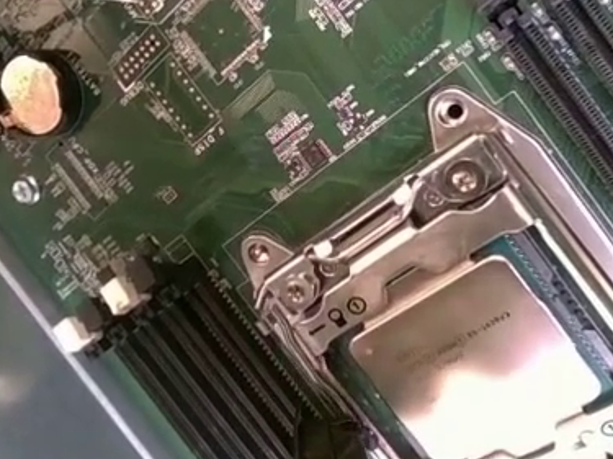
Distance from pixel x=332, y=185 to pixel x=420, y=231, in mm? Format: JSON
Answer:
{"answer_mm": 23}
Looking at this photo, what's the depth of pixel x=164, y=23, in mm? Format: JSON
Answer:
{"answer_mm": 149}
Depth estimate for pixel x=17, y=105, please. I need it in mm. Format: JSON
Answer:
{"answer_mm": 162}
How far from the camera would you say pixel x=420, y=231 is, in mm? Format: JSON
Answer:
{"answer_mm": 137}
need distance pixel x=164, y=23 to pixel x=211, y=160
I need it in mm. Format: JSON
Answer:
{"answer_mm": 33}
Is it more than 100mm from the camera to pixel x=211, y=160? Format: JSON
Answer:
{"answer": true}
Estimate the real-world distance between pixel x=384, y=319 and pixel x=216, y=20. I need it in mm. Format: JSON
Answer:
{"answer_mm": 77}
Pixel x=384, y=319 — depth, in mm? Format: JSON
Answer:
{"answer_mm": 145}
